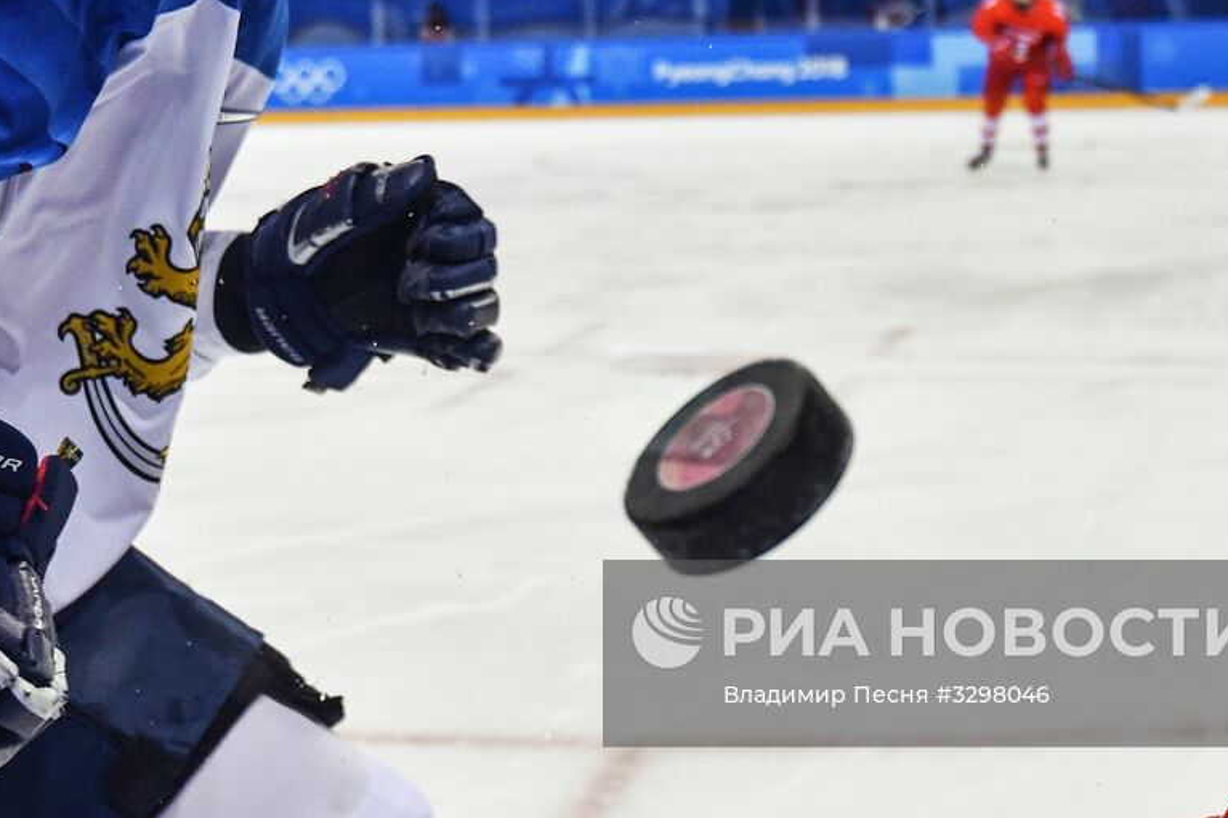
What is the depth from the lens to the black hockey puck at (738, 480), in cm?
151.2
